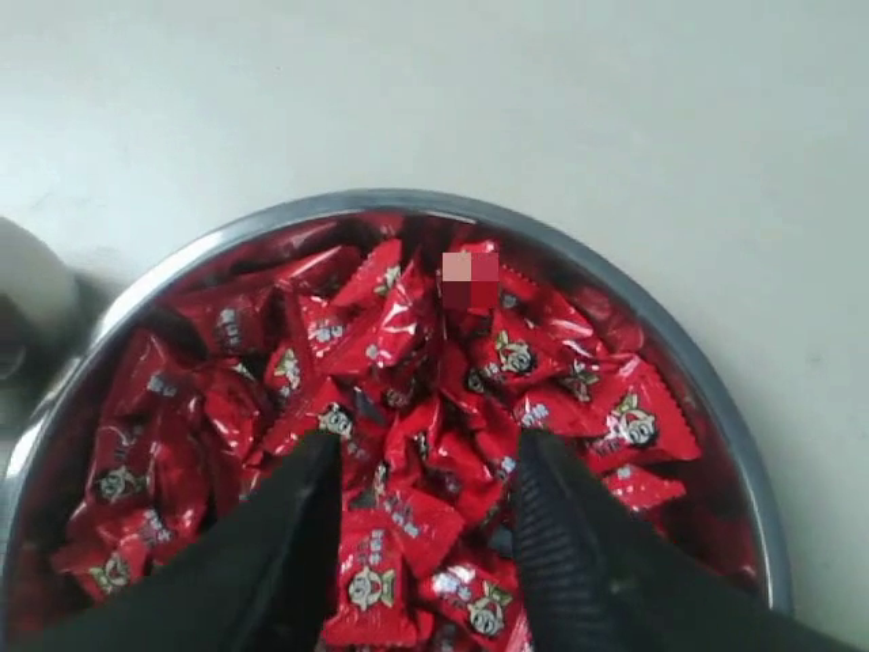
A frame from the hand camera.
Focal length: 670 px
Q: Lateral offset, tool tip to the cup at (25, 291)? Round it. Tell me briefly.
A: 13 centimeters left or so.
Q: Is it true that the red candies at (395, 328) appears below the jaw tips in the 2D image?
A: No.
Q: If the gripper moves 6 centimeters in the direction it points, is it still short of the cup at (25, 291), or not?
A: yes
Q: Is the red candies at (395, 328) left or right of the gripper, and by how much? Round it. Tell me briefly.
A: From here, 1 centimeter left.
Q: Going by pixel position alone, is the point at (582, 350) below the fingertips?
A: No.
